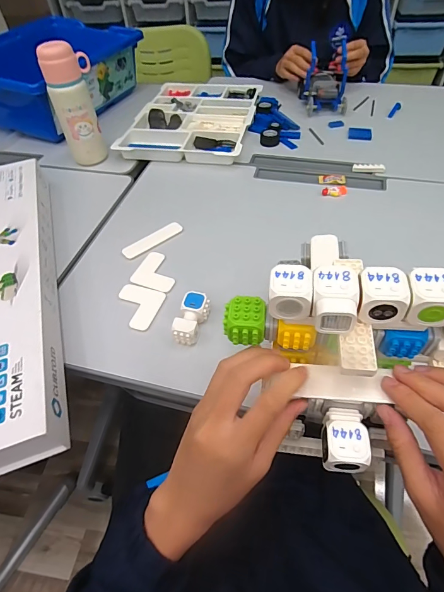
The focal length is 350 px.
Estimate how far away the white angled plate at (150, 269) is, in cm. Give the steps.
Endpoints: (134, 272), (174, 284)
Actual size ≈ 6.4 cm
Size in pixels = √((174 − 134)² + (284 − 272)²) = 42 px
Distance = focal length × actual size / size in pixels = 350 × 6.4 / 42 = 53.3 cm
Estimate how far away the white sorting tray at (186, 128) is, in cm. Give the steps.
Endpoints: (112, 144), (242, 150)
Actual size ≈ 30.7 cm
Size in pixels = √((242 − 112)² + (150 − 144)²) = 130 px
Distance = focal length × actual size / size in pixels = 350 × 30.7 / 130 = 82.7 cm
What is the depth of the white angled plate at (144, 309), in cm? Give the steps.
Endpoints: (118, 295), (161, 306)
Actual size ≈ 6.2 cm
Size in pixels = √((161 − 118)² + (306 − 295)²) = 44 px
Distance = focal length × actual size / size in pixels = 350 × 6.2 / 44 = 49.3 cm
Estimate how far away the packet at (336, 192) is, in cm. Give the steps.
Endpoints: (321, 191), (347, 191)
Actual size ≈ 4.7 cm
Size in pixels = 347 − 321 = 26 px
Distance = focal length × actual size / size in pixels = 350 × 4.7 / 26 = 63.3 cm
